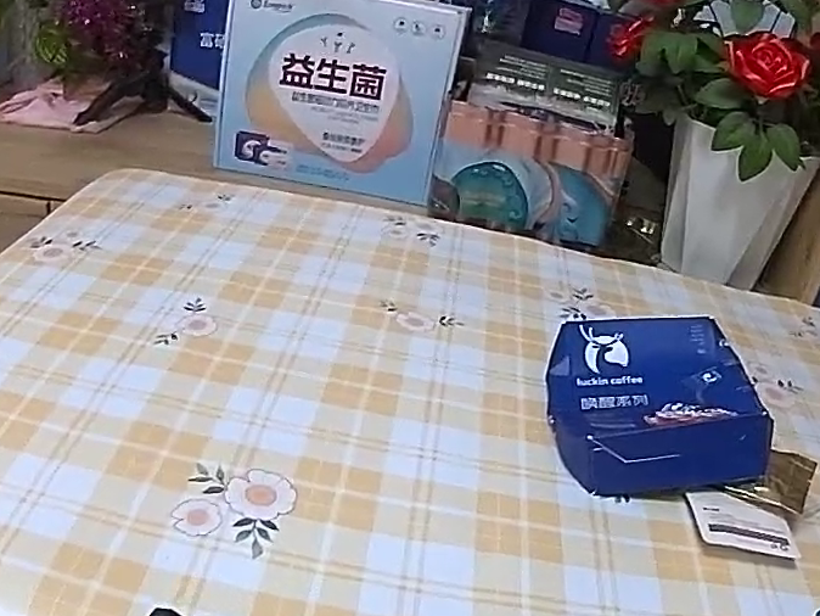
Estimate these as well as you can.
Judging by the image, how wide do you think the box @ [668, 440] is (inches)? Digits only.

5.7

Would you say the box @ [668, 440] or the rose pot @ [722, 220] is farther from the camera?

rose pot

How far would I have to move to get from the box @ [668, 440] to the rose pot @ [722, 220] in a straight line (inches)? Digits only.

17.3

